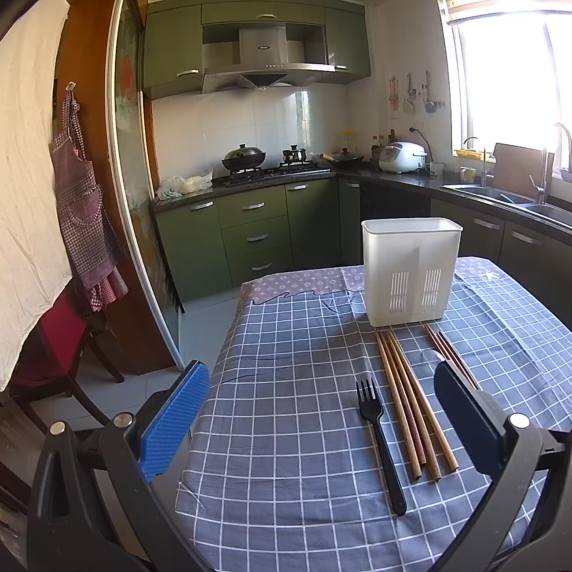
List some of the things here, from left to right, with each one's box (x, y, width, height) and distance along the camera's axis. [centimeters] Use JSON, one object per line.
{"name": "black gas stove", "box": [223, 161, 108, 24], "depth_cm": 182.3}
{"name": "black fork", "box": [357, 379, 50, 137], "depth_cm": 28.6}
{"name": "white plastic container", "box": [362, 218, 100, 109], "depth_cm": 36.6}
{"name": "wooden chopstick", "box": [374, 331, 48, 148], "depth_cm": 21.0}
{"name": "white rice cooker", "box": [379, 142, 48, 31], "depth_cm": 154.3}
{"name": "wooden chopstick", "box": [381, 334, 46, 132], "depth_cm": 26.1}
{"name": "wooden chopstick", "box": [387, 332, 55, 148], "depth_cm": 21.8}
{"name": "wooden chopstick", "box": [391, 331, 68, 141], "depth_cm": 29.3}
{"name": "wooden chopstick", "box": [423, 324, 58, 66], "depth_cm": 36.2}
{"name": "wooden cutting board", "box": [493, 143, 50, 56], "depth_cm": 108.1}

